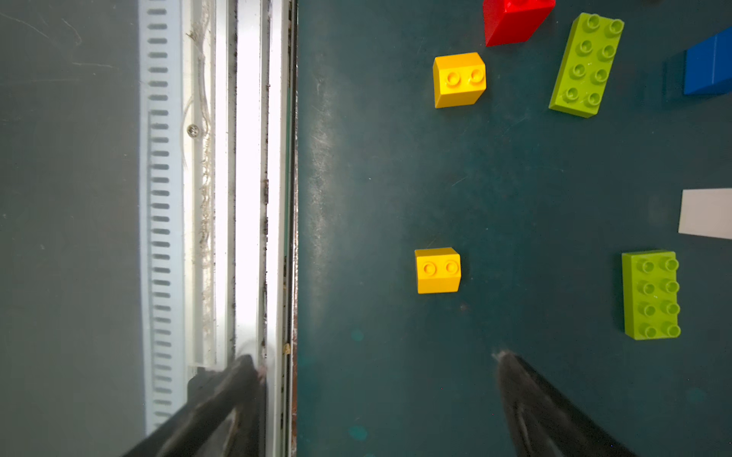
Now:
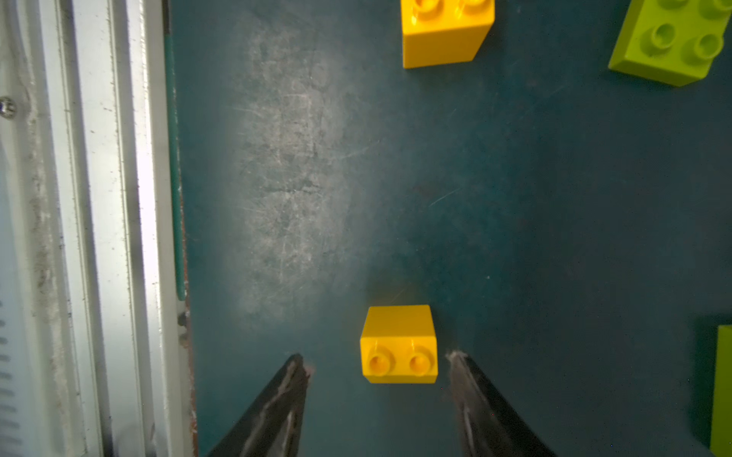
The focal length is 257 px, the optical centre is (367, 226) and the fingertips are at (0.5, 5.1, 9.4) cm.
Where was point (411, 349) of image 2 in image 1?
[446, 260]
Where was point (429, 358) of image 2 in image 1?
[456, 261]
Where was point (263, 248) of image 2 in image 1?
[348, 214]
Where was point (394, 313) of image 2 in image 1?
[431, 252]
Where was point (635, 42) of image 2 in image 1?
[559, 96]
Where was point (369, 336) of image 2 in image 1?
[422, 256]
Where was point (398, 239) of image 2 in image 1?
[432, 207]
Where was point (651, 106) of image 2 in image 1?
[573, 128]
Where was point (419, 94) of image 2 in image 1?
[444, 122]
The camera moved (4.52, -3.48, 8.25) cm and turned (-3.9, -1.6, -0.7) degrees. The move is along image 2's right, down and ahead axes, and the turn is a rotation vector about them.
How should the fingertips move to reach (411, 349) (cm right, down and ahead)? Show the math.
Match in image 1: (446, 260)
Lens distortion: small
Corrected for the turn = (446, 260) rotated by (3.9, 1.6, 0.7) degrees = (453, 244)
Shift in y = 244 - 349 = -105 px
Pixels from centre = 244 - 226 = 18 px
Depth = (focal length · move down - pixels from centre · move ahead) / shift = (257 · (-3.48) - 18 · 8.25) / (-105) = (-894.36 - 148.5) / (-105) = -1042.86 / (-105) = 9.9 cm
Right of the camera ≈ 1.7 cm
Down from the camera ≈ 4.4 cm
Offset = (right, down, depth) - fingertips = (1.7, 4.4, 9.9) - (0.5, 5.1, 9.4) = (1.2, -0.7, 0.5) cm
Would the fingertips close on that exact spot? maybe
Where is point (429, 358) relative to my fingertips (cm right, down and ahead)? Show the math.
Match in image 1: (456, 261)
Lens distortion: small
Corrected for the turn = (456, 261) rotated by (3.9, 1.6, 0.7) degrees = (463, 245)
Shift in y = 245 - 358 = -113 px
Pixels from centre = 245 - 226 = 19 px
Depth = (focal length · move down - pixels from centre · move ahead) / shift = (257 · (-3.48) - 19 · 8.25) / (-113) = (-894.36 - 156.75) / (-113) = -1051.11 / (-113) = 9.3 cm
Right of the camera ≈ 2.2 cm
Down from the camera ≈ 4.5 cm
Offset = (right, down, depth) - fingertips = (2.2, 4.5, 9.3) - (0.5, 5.1, 9.4) = (1.7, -0.6, -0.1) cm
Would the fingertips close on that exact spot? yes
